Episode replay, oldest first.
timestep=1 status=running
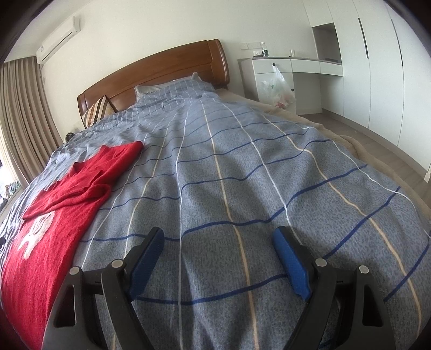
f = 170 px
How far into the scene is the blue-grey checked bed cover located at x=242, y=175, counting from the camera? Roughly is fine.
160 mm

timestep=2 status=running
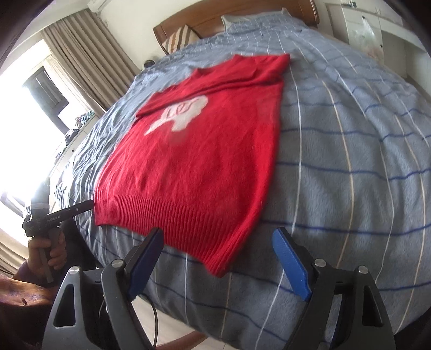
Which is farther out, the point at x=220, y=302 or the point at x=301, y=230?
the point at x=220, y=302

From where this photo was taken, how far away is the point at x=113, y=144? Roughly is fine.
385 mm

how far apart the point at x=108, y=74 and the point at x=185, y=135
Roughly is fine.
2473 mm

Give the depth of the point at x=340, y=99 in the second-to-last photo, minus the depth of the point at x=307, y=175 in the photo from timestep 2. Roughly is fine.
1321 mm

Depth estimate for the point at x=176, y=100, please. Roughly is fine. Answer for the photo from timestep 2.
312 mm

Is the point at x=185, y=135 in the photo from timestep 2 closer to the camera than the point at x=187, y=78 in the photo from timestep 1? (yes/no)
yes

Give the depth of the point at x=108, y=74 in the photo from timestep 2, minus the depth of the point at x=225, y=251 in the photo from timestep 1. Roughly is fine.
1453 mm

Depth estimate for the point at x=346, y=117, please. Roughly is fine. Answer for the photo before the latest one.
1463 mm

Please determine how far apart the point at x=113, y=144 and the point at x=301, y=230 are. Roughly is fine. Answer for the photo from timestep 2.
468 mm

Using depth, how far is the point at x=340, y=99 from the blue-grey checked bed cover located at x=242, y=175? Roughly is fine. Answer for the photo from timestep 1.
2248 mm

